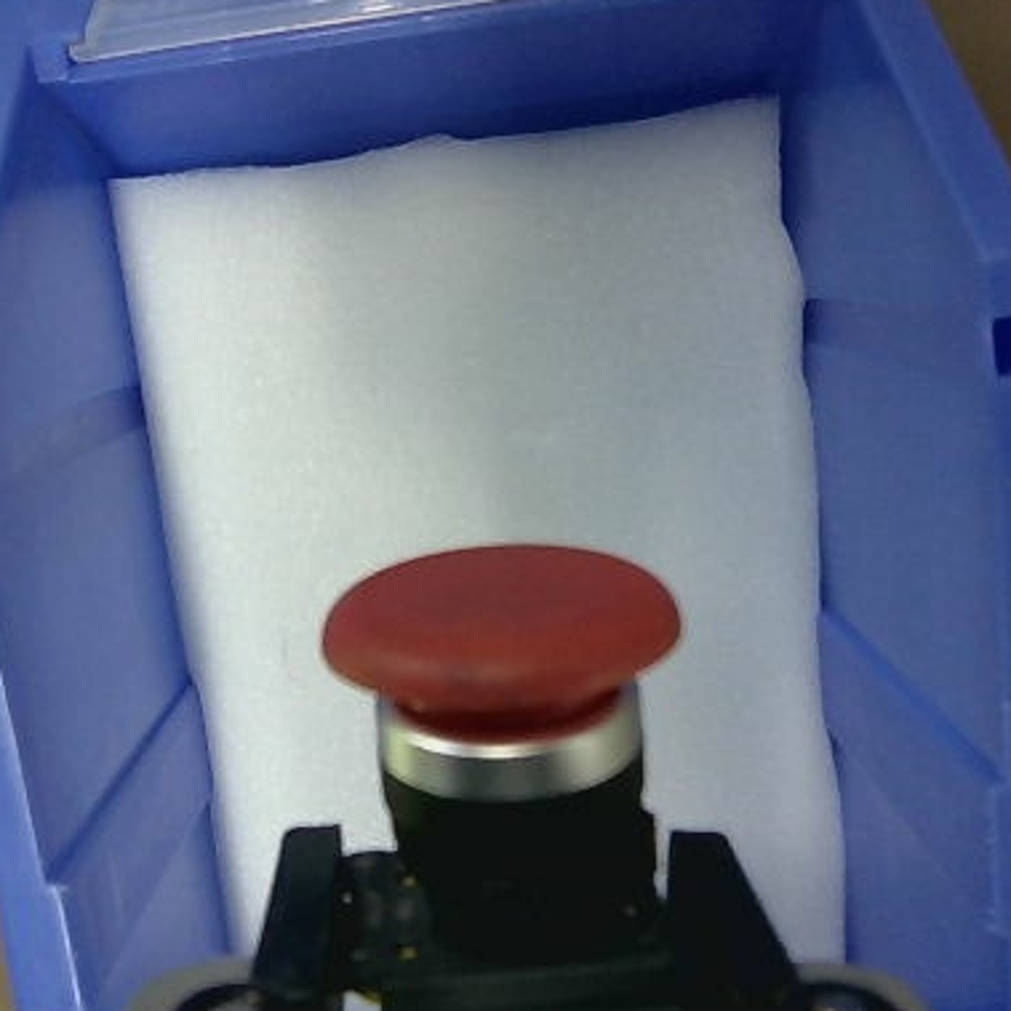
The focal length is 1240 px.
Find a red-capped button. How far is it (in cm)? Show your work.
Location: (500, 625)
Edge pixels: (324, 641), (676, 641)
Apparent size = 676 - 324 = 352 px
Actual size ≈ 4.1 cm
Distance = focal length · actual size / apparent size = 1240 · 4.1 / 352 = 14.4 cm
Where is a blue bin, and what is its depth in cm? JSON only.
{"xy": [6, 478], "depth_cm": 24.0}
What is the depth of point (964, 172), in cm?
21.8
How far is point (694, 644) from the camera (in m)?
0.329
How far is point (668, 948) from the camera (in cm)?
12.6
